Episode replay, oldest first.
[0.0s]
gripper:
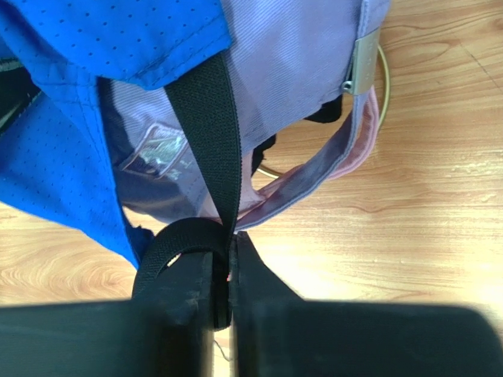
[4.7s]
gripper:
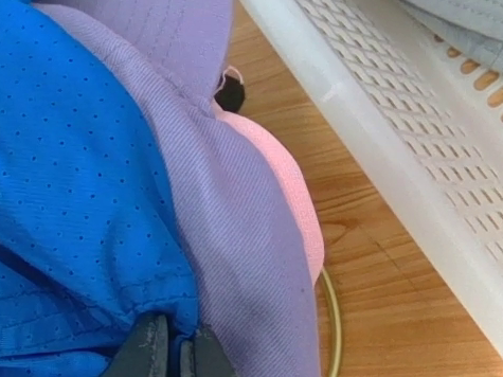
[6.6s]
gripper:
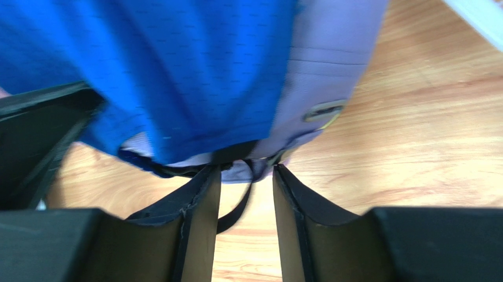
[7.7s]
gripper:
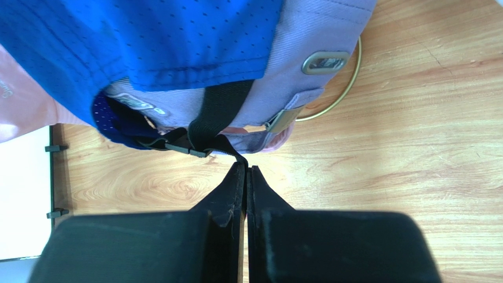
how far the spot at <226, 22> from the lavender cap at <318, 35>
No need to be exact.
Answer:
4 centimeters.
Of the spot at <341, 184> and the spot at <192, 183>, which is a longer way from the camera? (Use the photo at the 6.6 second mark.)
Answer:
The spot at <341, 184>.
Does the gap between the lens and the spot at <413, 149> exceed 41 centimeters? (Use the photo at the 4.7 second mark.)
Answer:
No.
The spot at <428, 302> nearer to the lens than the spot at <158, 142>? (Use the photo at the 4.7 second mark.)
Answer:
No.
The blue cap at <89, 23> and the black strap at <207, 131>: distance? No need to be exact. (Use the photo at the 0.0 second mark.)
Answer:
4 centimeters.
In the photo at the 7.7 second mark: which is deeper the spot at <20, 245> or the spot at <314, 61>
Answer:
The spot at <20, 245>.
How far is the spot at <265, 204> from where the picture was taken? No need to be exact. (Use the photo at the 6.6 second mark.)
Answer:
33 centimeters.
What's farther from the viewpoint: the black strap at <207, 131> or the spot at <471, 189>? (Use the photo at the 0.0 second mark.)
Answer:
The spot at <471, 189>.
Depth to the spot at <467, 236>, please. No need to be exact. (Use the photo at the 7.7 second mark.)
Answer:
22 centimeters.
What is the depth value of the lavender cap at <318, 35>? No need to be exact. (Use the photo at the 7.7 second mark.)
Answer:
9 centimeters.
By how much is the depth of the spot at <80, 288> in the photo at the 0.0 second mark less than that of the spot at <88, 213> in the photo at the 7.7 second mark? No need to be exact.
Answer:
9 centimeters.
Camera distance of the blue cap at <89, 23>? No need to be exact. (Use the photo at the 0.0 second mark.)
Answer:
10 centimeters.
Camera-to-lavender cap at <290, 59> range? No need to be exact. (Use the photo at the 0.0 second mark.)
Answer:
12 centimeters.
